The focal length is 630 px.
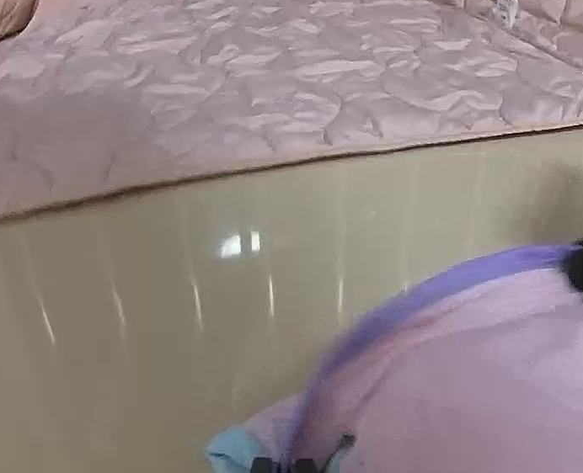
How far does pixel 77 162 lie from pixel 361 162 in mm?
156

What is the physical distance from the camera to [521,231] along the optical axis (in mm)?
289

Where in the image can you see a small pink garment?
(556, 412)

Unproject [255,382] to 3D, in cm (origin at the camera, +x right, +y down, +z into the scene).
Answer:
(-1.2, 5.0, 21.2)

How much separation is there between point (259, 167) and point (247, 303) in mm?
107

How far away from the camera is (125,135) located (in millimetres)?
360

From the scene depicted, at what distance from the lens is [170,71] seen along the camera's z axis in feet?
1.479

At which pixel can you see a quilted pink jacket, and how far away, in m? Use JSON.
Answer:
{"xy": [218, 75], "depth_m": 0.440}

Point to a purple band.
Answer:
(370, 328)

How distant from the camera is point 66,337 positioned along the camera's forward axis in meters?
0.233

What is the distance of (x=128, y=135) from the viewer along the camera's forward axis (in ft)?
1.181

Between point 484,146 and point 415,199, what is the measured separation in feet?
0.262

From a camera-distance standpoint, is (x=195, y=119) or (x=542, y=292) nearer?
(x=542, y=292)

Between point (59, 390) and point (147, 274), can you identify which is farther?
point (147, 274)

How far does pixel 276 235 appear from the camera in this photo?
285 millimetres

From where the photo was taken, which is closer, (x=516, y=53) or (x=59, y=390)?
(x=59, y=390)

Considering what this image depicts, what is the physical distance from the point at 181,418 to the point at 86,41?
0.447 m

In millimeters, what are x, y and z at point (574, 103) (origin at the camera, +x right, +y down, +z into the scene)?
(196, -98, 406)

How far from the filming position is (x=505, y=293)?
215 millimetres

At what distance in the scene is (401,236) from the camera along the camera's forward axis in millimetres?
283
